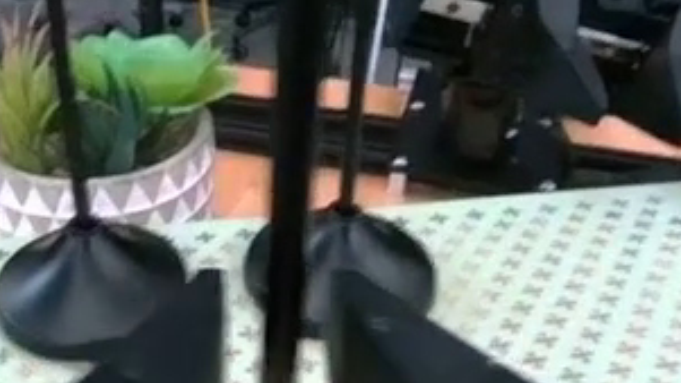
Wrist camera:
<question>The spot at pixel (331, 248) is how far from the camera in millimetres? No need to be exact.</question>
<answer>Approximately 252 mm.</answer>
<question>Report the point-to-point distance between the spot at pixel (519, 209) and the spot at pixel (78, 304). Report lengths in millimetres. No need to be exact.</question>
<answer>Approximately 188 mm.</answer>
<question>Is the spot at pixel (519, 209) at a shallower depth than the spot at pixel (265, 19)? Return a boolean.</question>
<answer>True</answer>
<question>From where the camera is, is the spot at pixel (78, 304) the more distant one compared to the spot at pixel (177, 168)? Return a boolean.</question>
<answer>False</answer>
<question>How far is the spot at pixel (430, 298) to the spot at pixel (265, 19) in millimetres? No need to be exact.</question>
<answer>Approximately 3107 mm.</answer>
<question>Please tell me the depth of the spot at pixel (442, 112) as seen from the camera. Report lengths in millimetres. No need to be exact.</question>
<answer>Approximately 649 mm.</answer>
